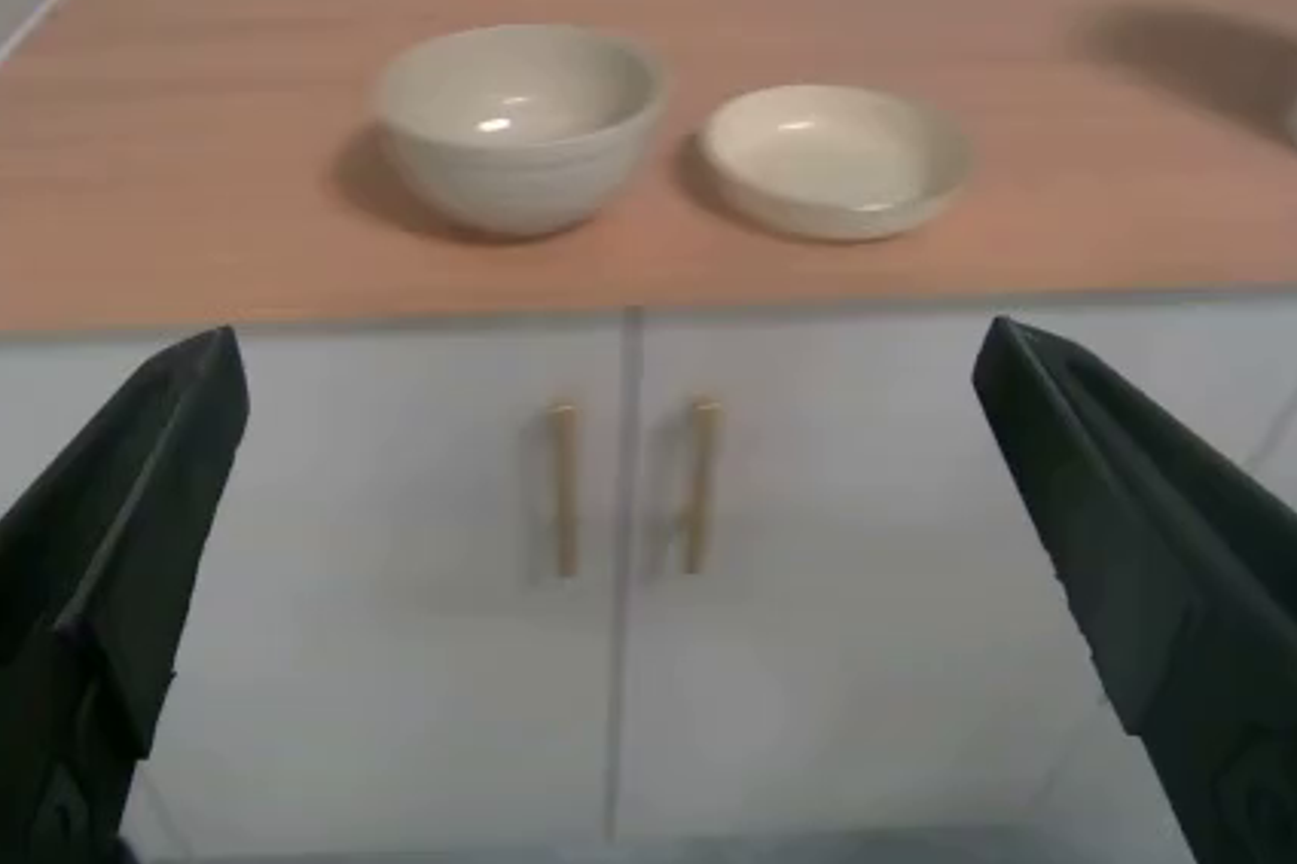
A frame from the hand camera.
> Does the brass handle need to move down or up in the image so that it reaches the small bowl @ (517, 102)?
up
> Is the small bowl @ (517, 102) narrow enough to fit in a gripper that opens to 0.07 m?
no
